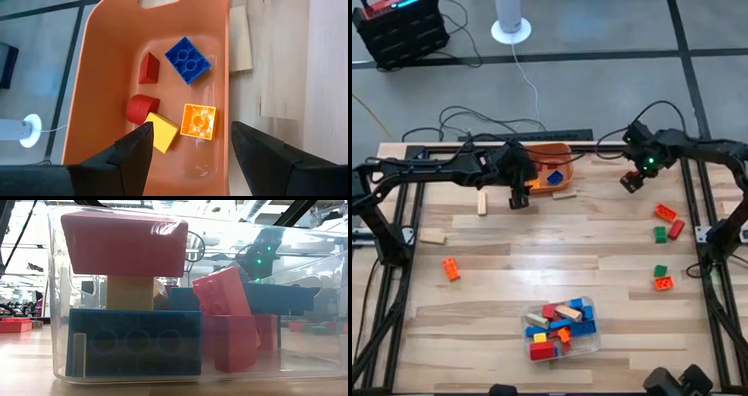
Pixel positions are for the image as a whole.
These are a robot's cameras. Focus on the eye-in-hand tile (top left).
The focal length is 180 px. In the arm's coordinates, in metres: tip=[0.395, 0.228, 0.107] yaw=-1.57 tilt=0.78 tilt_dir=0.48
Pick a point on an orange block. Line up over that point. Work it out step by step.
Orange block: at (198, 121)
Spot straight below the gripper: (220, 141)
Gap right in the image ≈ -0.015 m
Gap up in the image ≈ 0.019 m
Image right, in the arm's axes = (cos(yaw), sin(yaw)) = (cos(-1.57), sin(-1.57)) = (0.001, -1.000)
Image up, in the arm's axes = (-sin(yaw), cos(yaw)) = (1.000, 0.001)
Move = gap right × image right + gap up × image up = -0.015 × (0.001, -1.000) + 0.019 × (1.000, 0.001) = (0.019, 0.015) m
New position = tip + move = (0.395, 0.228) + (0.019, 0.015) = (0.414, 0.243) m
Length of the move = √(0.019² + 0.015²) = 0.024 m
Lined up before the move (within 0.02 m)? 0.024 ≥ 0.02, so no
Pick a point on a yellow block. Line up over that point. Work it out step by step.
Yellow block: at (162, 131)
Spot straight below the gripper: (220, 141)
Gap right in the image ≈ -0.055 m
Gap up in the image ≈ 0.011 m
Image right, in the arm's axes = (cos(yaw), sin(yaw)) = (cos(-1.57), sin(-1.57)) = (0.001, -1.000)
Image up, in the arm's axes = (-sin(yaw), cos(yaw)) = (1.000, 0.001)
Move = gap right × image right + gap up × image up = -0.055 × (0.001, -1.000) + 0.011 × (1.000, 0.001) = (0.011, 0.055) m
New position = tip + move = (0.395, 0.228) + (0.011, 0.055) = (0.406, 0.283) m
Length of the move = √(0.011² + 0.055²) = 0.056 m
Lined up before the move (within 0.02 m)? 0.056 ≥ 0.02, so no
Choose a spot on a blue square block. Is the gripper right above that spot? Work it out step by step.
Blue square block: at (187, 60)
Spot straight below the gripper: (220, 141)
Gap right in the image ≈ -0.023 m
Gap up in the image ≈ 0.087 m
Image right, in the arm's axes = (cos(yaw), sin(yaw)) = (cos(-1.57), sin(-1.57)) = (0.001, -1.000)
Image up, in the arm's axes = (-sin(yaw), cos(yaw)) = (1.000, 0.001)
Move = gap right × image right + gap up × image up = -0.023 × (0.001, -1.000) + 0.087 × (1.000, 0.001) = (0.087, 0.023) m
New position = tip + move = (0.395, 0.228) + (0.087, 0.023) = (0.482, 0.251) m
Length of the move = √(0.087² + 0.023²) = 0.090 m
Lined up (within 0.02 m)? 0.090 ≥ 0.02, so no
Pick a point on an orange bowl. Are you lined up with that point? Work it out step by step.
Orange bowl: at (103, 64)
Spot straight below the gripper: (220, 141)
Gap right in the image ≈ -0.110 m
Gap up in the image ≈ 0.083 m
Image right, in the arm's axes = (cos(yaw), sin(yaw)) = (cos(-1.57), sin(-1.57)) = (0.001, -1.000)
Image up, in the arm's axes = (-sin(yaw), cos(yaw)) = (1.000, 0.001)
Move = gap right × image right + gap up × image up = -0.110 × (0.001, -1.000) + 0.083 × (1.000, 0.001) = (0.083, 0.110) m
New position = tip + move = (0.395, 0.228) + (0.083, 0.110) = (0.478, 0.338) m
Length of the move = √(0.083² + 0.110²) = 0.138 m
Lined up (within 0.02 m)? 0.138 ≥ 0.02, so no
